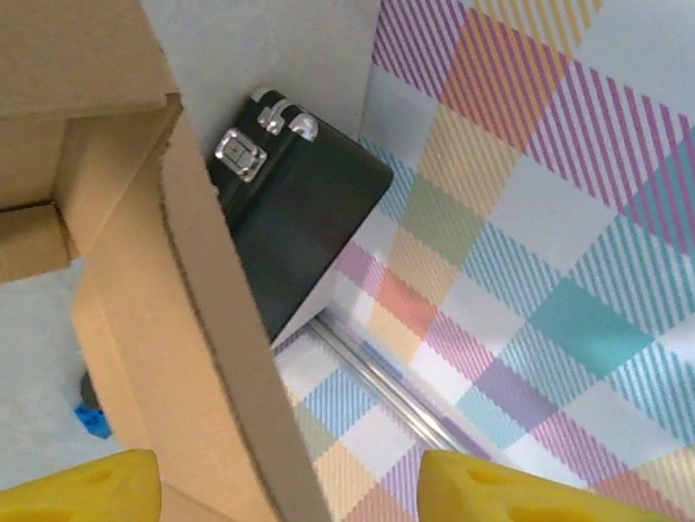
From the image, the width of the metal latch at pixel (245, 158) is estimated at 2.7 cm.
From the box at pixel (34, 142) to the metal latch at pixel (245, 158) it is 17.6 cm.
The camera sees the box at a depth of 23.0 cm.
